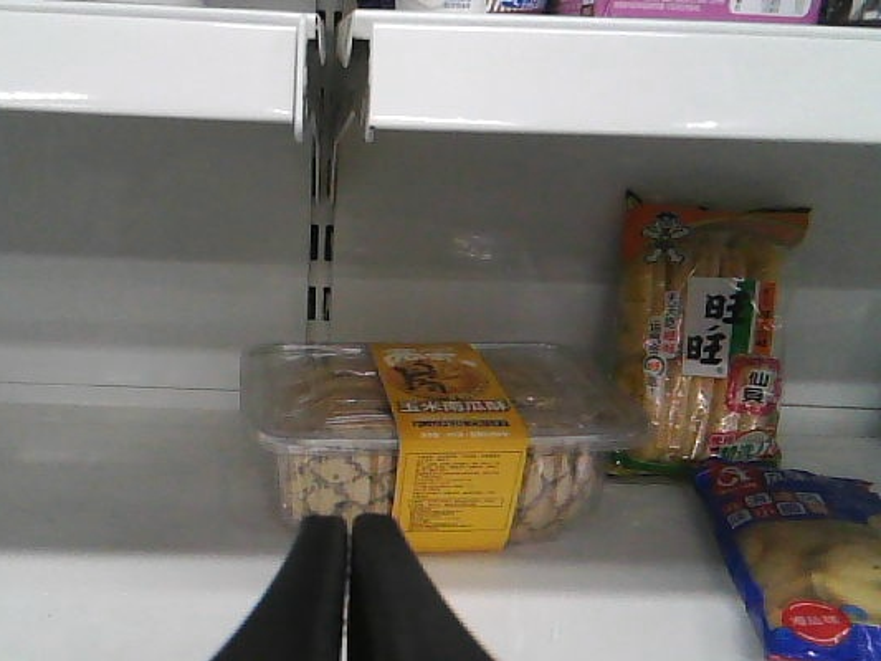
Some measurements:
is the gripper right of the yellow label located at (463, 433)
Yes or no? No
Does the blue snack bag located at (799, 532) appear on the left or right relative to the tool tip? Right
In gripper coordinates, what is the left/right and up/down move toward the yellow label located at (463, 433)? 7cm to the right, 12cm down
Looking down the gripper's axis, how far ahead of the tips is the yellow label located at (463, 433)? 30cm
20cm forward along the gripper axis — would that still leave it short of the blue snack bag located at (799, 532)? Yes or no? Yes
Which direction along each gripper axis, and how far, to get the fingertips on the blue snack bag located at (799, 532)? 26cm to the right, 19cm down, 30cm forward
